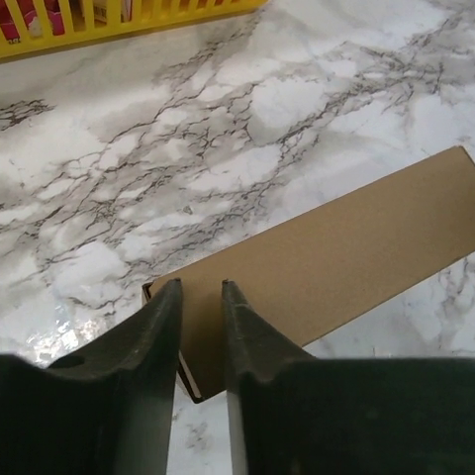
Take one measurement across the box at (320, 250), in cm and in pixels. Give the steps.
Real span: about 4.9 cm
Opposite edges: (302, 214), (354, 317)
Apparent span = sqrt((354 - 302)^2 + (317 - 214)^2) = 115 px
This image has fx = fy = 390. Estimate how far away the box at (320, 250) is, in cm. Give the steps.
Depth = focal length * real span / apparent span = 390 * 4.9 / 115 = 16.6 cm
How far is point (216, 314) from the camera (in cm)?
15.1
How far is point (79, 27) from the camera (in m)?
0.262
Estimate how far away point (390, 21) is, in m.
0.344
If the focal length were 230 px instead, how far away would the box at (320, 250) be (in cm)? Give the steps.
Depth = focal length * real span / apparent span = 230 * 4.9 / 115 = 9.8 cm
